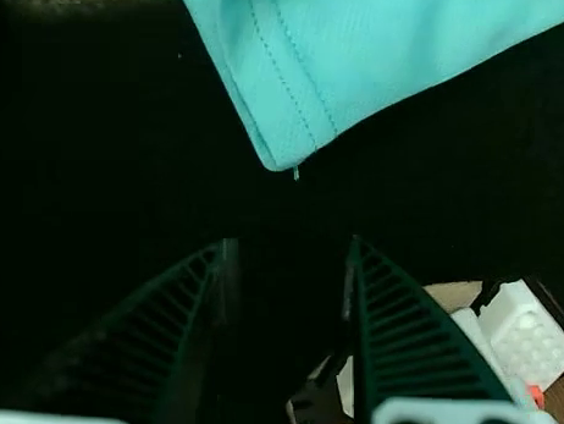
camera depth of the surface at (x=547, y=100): 183 mm.
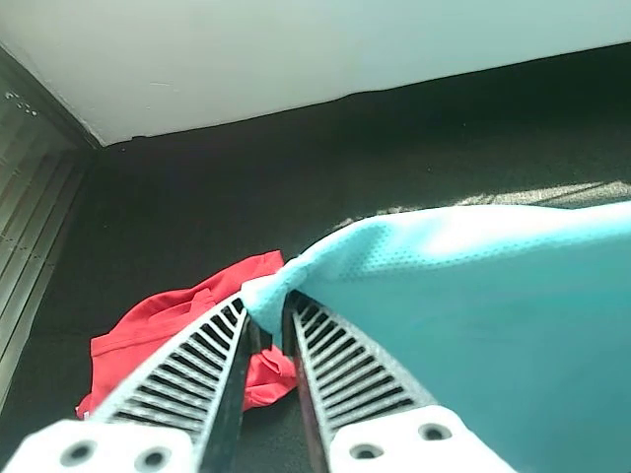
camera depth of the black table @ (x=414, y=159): 510 mm.
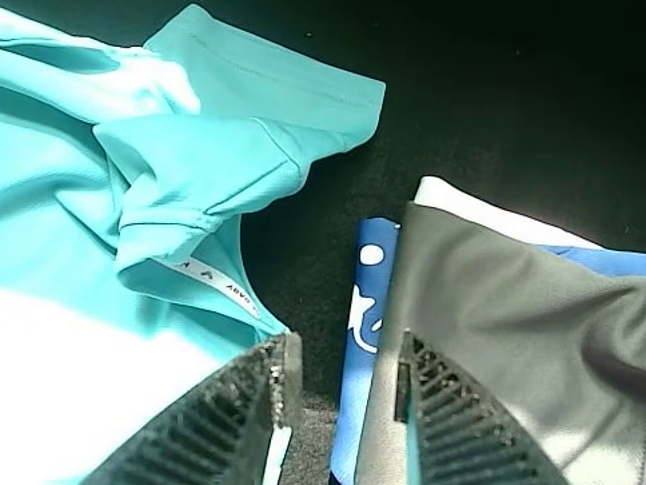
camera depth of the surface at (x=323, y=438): 311 mm.
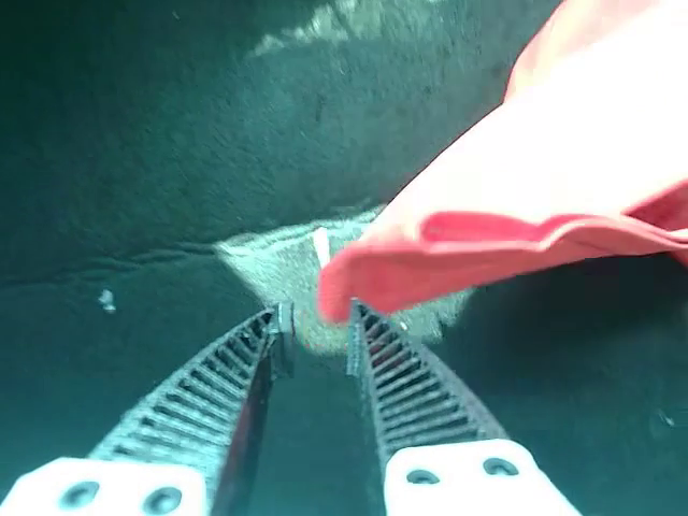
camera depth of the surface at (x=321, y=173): 289 mm.
